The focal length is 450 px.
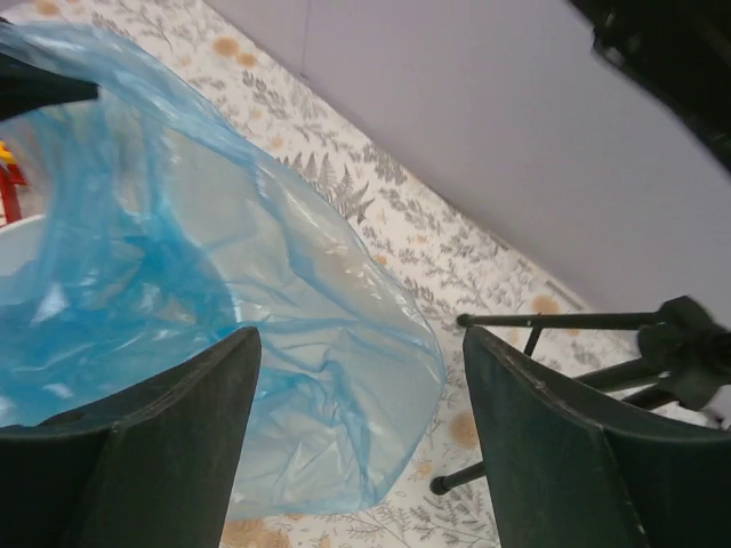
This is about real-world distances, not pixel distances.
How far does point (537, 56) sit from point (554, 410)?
1.502ft

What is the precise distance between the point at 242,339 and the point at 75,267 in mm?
236

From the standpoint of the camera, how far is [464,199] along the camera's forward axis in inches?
25.17

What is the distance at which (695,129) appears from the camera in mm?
155

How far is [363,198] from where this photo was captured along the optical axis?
2.038 feet

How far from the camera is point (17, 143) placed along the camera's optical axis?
256 millimetres

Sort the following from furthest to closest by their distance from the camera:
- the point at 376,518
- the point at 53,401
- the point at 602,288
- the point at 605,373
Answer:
the point at 602,288
the point at 376,518
the point at 605,373
the point at 53,401

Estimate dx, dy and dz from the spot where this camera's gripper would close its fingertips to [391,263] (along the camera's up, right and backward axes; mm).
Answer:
(40, 35, -442)

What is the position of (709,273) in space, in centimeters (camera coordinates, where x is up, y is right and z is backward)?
(0.6, 37.5, -48.3)

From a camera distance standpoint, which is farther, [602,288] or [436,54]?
[602,288]

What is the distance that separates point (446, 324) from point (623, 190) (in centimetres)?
25.1

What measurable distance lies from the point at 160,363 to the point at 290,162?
38.2cm

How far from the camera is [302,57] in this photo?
2.162ft

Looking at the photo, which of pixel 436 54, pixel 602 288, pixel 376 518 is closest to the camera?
pixel 376 518

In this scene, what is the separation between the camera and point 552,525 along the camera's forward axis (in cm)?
8.1

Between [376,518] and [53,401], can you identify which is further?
[376,518]

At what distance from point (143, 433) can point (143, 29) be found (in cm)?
77.7

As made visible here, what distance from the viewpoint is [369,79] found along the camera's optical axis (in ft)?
1.983

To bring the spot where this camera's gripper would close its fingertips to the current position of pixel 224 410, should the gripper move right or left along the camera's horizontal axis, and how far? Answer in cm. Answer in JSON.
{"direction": "left", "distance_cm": 3.4}

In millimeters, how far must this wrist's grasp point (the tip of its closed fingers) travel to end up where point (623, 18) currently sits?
154

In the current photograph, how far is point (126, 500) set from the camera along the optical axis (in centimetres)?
6.8

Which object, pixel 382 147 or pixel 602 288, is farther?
pixel 382 147

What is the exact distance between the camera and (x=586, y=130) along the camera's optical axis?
0.462 meters

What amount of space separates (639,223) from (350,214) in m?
0.346

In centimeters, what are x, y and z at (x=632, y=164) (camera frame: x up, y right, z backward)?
(11.7, 27.3, -45.6)

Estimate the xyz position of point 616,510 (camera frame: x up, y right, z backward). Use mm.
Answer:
(-32, 35, -61)

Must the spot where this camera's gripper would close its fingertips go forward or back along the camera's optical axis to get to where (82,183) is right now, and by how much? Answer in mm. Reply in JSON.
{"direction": "forward", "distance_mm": 129}
